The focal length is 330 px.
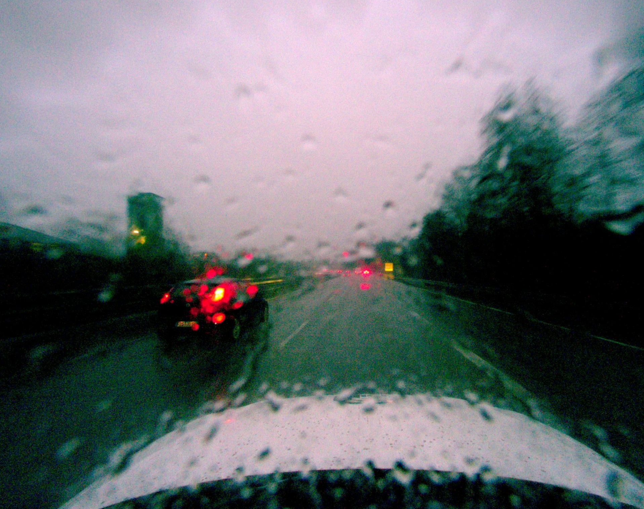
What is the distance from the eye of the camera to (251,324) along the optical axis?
8.62 m

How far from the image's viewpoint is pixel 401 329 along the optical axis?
853 cm

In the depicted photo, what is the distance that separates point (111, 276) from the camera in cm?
2873

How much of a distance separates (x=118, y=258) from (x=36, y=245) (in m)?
5.00

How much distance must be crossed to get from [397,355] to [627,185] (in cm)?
1884

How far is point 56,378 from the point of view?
16.6 feet

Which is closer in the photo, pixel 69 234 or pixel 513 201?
pixel 513 201

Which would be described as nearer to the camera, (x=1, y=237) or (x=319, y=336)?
(x=319, y=336)

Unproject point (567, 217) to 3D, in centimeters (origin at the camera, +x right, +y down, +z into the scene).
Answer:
(1390, -206, 1715)

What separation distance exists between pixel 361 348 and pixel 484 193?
56.4 feet

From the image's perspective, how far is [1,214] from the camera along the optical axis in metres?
22.7

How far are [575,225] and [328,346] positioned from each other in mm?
18060

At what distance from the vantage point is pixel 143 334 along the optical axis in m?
5.72

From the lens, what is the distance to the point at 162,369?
18.3 ft

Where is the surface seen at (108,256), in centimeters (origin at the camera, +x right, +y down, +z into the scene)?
(-1729, 24, 2893)

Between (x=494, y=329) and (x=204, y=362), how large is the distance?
6706 millimetres

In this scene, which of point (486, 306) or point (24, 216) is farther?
point (24, 216)

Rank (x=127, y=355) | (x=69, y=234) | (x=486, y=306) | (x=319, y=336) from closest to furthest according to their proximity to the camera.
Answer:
1. (x=127, y=355)
2. (x=319, y=336)
3. (x=486, y=306)
4. (x=69, y=234)

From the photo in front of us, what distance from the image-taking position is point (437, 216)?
40.2 m

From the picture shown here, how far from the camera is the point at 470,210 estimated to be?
2292cm

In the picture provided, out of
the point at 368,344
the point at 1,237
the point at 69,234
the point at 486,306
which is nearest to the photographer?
the point at 368,344

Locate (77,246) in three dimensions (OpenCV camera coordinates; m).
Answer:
(-19.31, -0.57, 28.53)

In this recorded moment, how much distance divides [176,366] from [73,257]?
2804 cm
